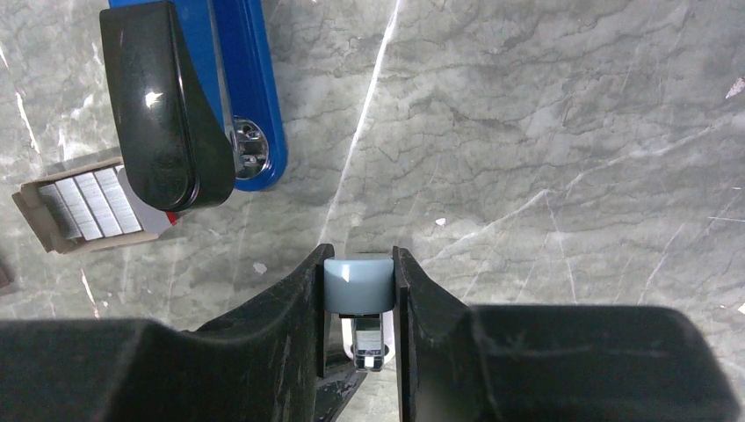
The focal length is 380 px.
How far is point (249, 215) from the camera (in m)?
0.191
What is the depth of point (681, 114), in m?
0.142
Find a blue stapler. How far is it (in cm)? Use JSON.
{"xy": [187, 59], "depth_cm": 11.6}
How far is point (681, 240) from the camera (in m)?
0.157
